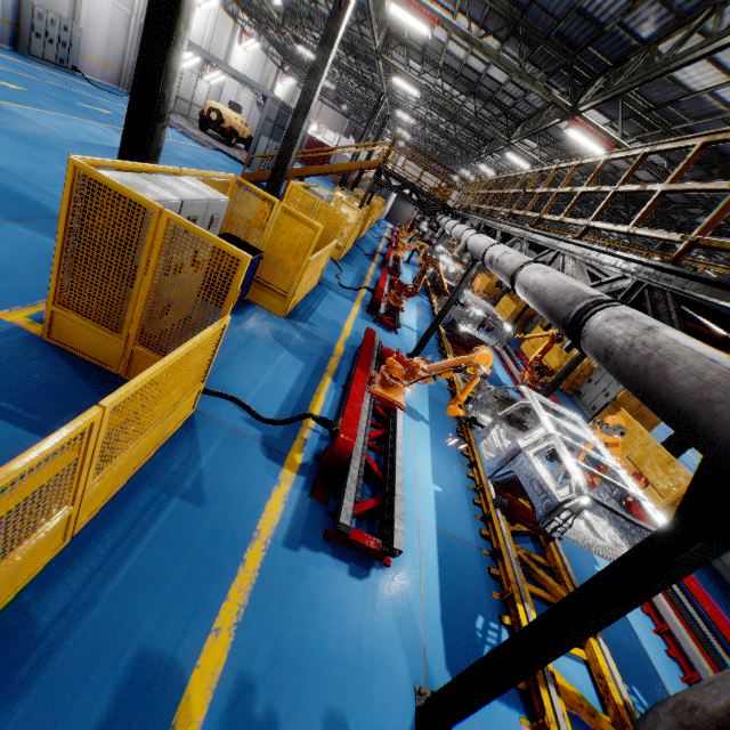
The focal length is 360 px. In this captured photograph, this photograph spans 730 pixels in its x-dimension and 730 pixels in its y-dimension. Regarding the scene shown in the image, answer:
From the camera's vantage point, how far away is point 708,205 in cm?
1211

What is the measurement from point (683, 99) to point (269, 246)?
460 inches

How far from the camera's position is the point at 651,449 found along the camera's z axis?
10.7m

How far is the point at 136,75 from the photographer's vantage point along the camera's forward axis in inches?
215

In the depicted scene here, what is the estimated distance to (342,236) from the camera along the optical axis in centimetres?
1523

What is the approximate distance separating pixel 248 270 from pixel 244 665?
6187 mm

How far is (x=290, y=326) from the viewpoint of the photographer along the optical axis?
8.27m

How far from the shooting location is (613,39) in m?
9.32

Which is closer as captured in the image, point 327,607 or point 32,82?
point 327,607

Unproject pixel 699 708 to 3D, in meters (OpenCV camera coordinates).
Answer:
(1.24, 1.28, 1.35)

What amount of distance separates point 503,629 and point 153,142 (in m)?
8.70

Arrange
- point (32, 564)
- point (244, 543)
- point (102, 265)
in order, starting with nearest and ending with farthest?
1. point (32, 564)
2. point (244, 543)
3. point (102, 265)

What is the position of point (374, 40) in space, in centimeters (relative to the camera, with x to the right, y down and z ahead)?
(41, -1370, 1541)

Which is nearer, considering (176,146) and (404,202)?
(176,146)

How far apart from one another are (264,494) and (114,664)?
6.34 feet

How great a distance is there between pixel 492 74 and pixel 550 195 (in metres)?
17.5

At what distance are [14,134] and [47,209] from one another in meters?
4.50

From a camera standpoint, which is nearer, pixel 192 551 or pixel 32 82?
pixel 192 551

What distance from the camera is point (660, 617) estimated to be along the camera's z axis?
6.03 metres

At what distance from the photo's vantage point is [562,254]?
17.0 feet

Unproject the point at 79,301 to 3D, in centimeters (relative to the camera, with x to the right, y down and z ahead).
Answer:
(-346, -77, 441)

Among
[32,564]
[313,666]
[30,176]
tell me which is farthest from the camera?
[30,176]

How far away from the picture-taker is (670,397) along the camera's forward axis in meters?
2.06
